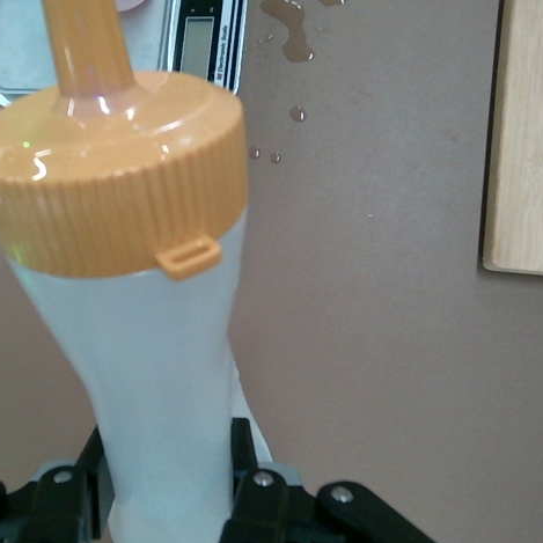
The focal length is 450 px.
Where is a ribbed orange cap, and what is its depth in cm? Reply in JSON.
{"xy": [112, 173], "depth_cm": 6.2}
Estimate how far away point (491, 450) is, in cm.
29.5
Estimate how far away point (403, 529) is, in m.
0.096
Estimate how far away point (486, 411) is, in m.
0.297
